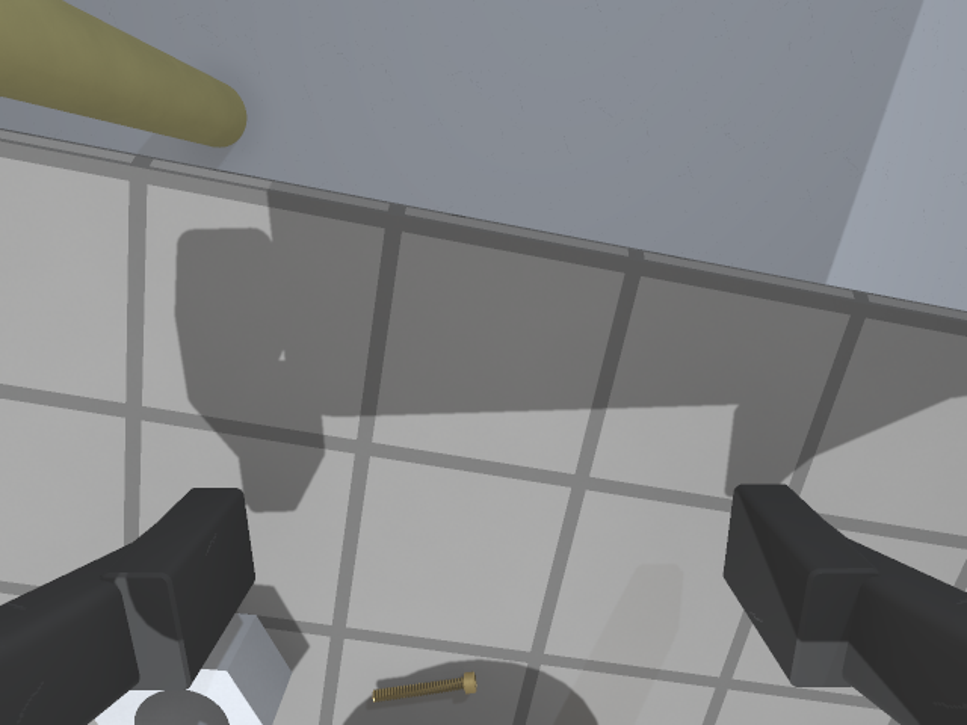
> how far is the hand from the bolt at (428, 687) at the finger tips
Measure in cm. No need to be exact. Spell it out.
Five centimetres
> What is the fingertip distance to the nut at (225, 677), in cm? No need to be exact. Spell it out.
Six centimetres
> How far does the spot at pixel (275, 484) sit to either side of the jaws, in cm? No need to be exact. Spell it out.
Left: five centimetres
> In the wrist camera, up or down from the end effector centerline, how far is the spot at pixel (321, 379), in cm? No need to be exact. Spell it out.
Up: three centimetres
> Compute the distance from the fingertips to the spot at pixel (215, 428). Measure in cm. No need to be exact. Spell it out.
Six centimetres
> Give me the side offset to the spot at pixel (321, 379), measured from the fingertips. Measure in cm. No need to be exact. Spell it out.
Left: four centimetres
